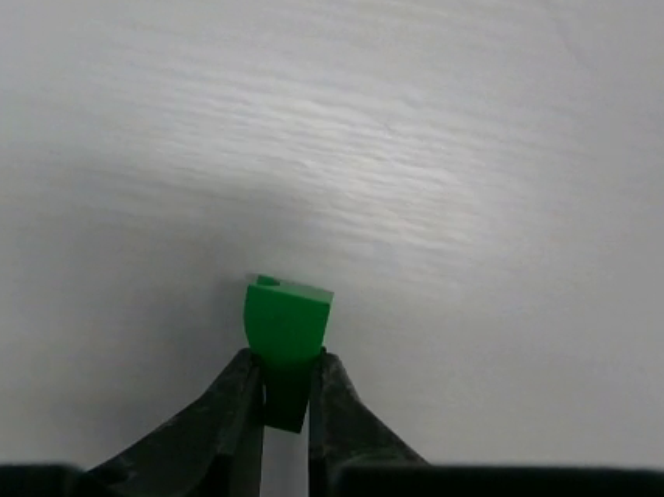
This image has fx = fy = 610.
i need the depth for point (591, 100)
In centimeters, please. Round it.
roughly 17 centimeters
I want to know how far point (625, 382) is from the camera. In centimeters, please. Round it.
roughly 17 centimeters
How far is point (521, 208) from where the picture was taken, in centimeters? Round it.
roughly 17 centimeters
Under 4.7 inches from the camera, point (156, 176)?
no
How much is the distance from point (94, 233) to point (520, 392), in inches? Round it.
roughly 5 inches
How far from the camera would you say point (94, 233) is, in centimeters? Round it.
roughly 15 centimeters
